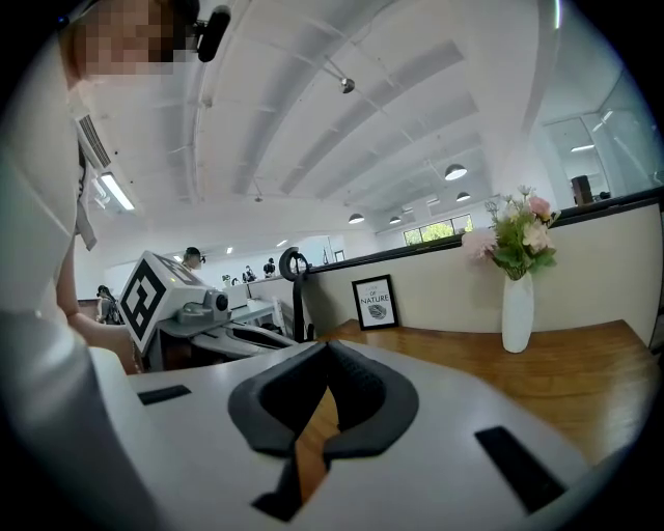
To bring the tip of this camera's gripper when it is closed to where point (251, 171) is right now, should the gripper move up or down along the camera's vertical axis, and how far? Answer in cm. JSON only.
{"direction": "up", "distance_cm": 222.0}

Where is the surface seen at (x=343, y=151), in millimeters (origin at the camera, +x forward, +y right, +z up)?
(3355, 345, 2712)

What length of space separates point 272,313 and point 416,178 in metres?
5.59

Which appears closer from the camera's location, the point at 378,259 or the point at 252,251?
the point at 378,259

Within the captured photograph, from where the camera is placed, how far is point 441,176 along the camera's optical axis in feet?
13.66

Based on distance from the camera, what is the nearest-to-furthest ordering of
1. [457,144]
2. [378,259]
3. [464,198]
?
[378,259] → [457,144] → [464,198]

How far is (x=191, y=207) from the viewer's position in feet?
10.26

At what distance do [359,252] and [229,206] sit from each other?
4.24 meters

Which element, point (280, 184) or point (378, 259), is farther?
point (280, 184)

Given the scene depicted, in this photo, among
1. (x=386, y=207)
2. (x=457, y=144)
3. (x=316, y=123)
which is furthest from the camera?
(x=386, y=207)

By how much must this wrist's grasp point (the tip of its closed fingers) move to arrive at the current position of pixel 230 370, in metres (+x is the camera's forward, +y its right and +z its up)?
(-0.051, -0.038, 0.004)

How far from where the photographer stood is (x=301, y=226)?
4626mm

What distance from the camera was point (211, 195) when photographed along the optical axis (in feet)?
11.06

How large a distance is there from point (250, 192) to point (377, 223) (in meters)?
4.53

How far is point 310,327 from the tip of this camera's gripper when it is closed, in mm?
839

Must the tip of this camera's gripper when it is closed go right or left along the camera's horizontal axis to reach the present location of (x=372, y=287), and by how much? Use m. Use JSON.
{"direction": "right", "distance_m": 0.175}

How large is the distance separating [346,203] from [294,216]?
2.03 meters

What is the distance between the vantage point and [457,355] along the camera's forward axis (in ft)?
0.95

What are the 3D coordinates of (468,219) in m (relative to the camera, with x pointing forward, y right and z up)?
(4.241, 4.757, 1.492)

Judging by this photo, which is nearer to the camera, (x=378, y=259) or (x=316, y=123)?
(x=378, y=259)

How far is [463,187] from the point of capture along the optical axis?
407.0cm

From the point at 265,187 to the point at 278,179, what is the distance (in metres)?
0.44

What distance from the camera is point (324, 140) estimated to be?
2.95 m

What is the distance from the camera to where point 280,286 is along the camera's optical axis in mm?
1323

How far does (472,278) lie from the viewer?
1.169ft

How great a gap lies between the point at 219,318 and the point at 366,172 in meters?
4.96

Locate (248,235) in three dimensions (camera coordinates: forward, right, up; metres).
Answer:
(3.875, -2.169, 0.715)
